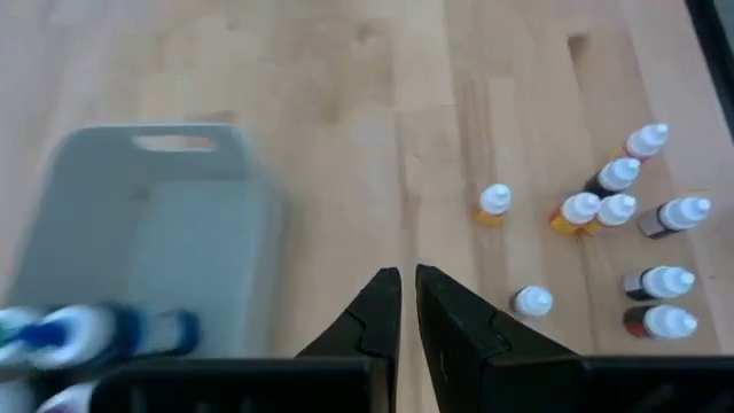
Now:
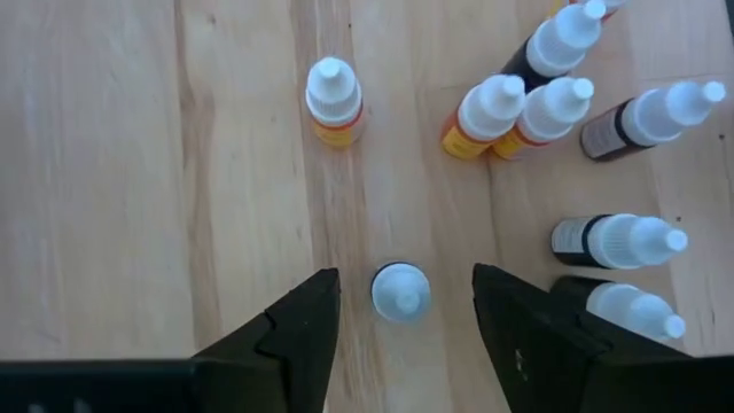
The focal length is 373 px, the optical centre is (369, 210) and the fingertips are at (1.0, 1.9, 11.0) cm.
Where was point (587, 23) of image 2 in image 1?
[630, 168]
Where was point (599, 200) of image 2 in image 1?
[655, 261]
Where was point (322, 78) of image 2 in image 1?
[497, 193]
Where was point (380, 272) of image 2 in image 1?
[518, 294]
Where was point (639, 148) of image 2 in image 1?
[674, 231]
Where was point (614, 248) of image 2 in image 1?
[656, 285]
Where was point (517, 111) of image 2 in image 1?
[595, 210]
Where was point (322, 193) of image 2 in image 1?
[480, 249]
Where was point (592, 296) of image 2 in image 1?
[646, 314]
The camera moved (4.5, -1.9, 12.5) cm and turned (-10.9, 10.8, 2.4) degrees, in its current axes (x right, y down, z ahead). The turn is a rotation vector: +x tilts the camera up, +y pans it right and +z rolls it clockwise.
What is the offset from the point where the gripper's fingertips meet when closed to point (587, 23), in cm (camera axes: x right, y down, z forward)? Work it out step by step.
Same point in image 1: (630, 168)
Lens distortion: small
With the camera's turn undone = (630, 168) rotated by (10.9, -10.8, -2.4) degrees = (541, 93)
Parallax in y = 93 - 23 = 70 px
Pixels from centre = 93 - 210 = -117 px
Depth = (focal length * move down - pixels from centre * move ahead) / parallax = (373 * (-1.9) - (-117) * 12.5) / 70 = (-708.7 - (-1462.5)) / 70 = 753.8 / 70 = 10.8 cm
Right of the camera = (x - centre x) * depth / focal length = (587 - 369) * 10.8 / 373 = 6.3 cm
Down from the camera = (y - centre y) * depth / focal length = (23 - 210) * 10.8 / 373 = -5.4 cm
Offset = (right, down, depth) - fingertips = (6.3, -5.4, 10.8) - (1.0, 1.9, 11.0) = (5.3, -7.3, -0.2) cm
Between the fingers? no
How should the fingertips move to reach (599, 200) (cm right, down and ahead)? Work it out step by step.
Same point in image 1: (655, 261)
Lens distortion: small
With the camera's turn undone = (655, 261) rotated by (10.9, -10.8, -2.4) degrees = (556, 179)
Parallax in x = 556 - 599 = -43 px
Pixels from centre = 556 - 369 = 187 px
Depth = (focal length * move right - pixels from centre * move ahead) / parallax = (373 * 4.5 - 187 * 12.5) / (-43) = (1678.5 - 2337.5) / (-43) = -659 / (-43) = 15.3 cm
Right of the camera = (x - centre x) * depth / focal length = (599 - 369) * 15.3 / 373 = 9.4 cm
Down from the camera = (y - centre y) * depth / focal length = (200 - 210) * 15.3 / 373 = -0.4 cm
Offset = (right, down, depth) - fingertips = (9.4, -0.4, 15.3) - (1.0, 1.9, 11.0) = (8.4, -2.3, 4.3) cm
Between the fingers? no
